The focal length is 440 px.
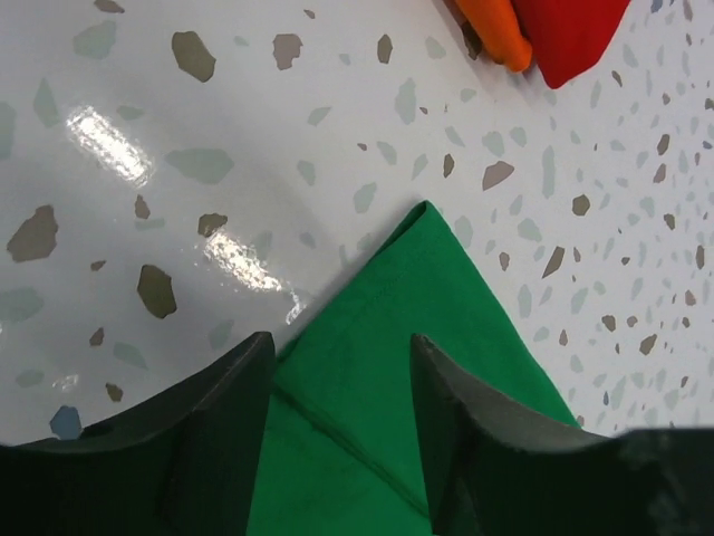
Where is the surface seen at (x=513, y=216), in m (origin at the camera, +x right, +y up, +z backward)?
(0.088, 0.033, -0.257)

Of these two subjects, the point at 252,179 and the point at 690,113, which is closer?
the point at 252,179

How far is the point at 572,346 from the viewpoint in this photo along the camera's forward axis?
0.293 m

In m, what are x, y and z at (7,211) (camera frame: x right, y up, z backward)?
(-0.118, 0.020, -0.142)

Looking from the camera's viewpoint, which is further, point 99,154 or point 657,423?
point 657,423

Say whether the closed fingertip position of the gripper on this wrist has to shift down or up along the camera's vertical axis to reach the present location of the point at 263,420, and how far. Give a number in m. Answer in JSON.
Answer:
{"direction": "down", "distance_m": 0.022}

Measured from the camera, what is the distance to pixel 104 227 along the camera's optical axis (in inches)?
6.12

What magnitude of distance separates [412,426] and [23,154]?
19.8cm

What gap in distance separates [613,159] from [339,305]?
232 millimetres

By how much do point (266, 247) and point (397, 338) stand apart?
3.11 inches

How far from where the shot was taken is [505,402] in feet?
0.295

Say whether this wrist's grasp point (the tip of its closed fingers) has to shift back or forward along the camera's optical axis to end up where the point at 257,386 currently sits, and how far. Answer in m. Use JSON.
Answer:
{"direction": "back", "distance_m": 0.022}

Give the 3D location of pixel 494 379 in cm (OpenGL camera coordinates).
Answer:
(7.5, -6.2, -25.1)

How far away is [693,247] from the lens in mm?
367

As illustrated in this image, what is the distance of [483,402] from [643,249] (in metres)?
0.308

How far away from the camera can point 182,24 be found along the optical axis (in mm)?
164

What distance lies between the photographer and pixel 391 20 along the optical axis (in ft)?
0.682

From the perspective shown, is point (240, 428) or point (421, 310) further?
point (421, 310)

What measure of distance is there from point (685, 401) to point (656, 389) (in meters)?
0.054

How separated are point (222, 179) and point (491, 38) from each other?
0.491 feet

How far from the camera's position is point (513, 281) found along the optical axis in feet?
0.855

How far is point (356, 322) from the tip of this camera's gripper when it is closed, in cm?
5.6

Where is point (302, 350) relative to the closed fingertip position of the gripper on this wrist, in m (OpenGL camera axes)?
(-0.019, -0.010, -0.045)

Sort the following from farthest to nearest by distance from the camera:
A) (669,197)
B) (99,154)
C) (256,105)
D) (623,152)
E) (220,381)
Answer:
(669,197) → (623,152) → (256,105) → (99,154) → (220,381)

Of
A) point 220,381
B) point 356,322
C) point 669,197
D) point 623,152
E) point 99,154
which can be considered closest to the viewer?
point 220,381

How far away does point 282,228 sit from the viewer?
0.188 m

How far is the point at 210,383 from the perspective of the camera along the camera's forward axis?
9.8cm
